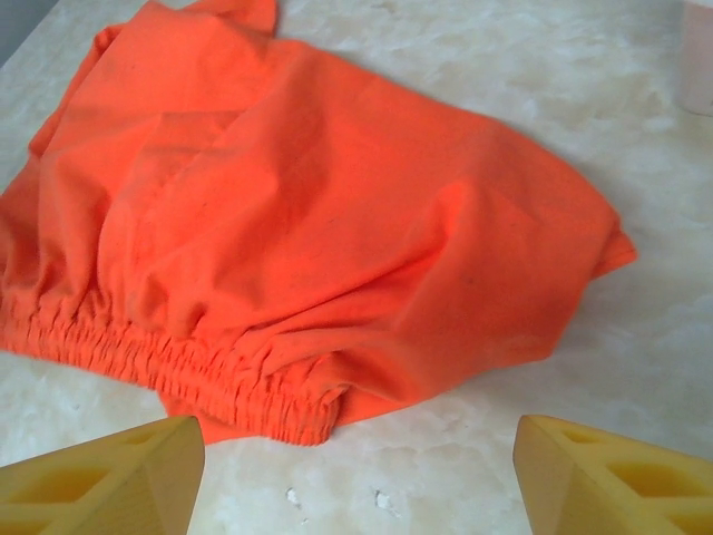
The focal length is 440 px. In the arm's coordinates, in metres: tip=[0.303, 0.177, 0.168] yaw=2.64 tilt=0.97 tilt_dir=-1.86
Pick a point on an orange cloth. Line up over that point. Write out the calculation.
Orange cloth: at (253, 231)
Where the gripper would land: (446, 475)
Error right in the image ≈ -0.091 m
Error up in the image ≈ 0.128 m
Image right, in the arm's axes = (cos(yaw), sin(yaw)) = (cos(2.64), sin(2.64)) = (-0.877, 0.481)
Image up, in the arm's axes = (-sin(yaw), cos(yaw)) = (-0.481, -0.877)
Move = error right * image right + error up * image up = -0.091 * (-0.877, 0.481) + 0.128 * (-0.481, -0.877) = (0.018, -0.156) m
Target = tip + move = (0.303, 0.177) + (0.018, -0.156) = (0.321, 0.021) m
Distance to move = sqrt(0.018^2 + (-0.156)^2) = 0.157 m
Lined up before moving (within 0.02 m)? 0.157 >= 0.02, so no
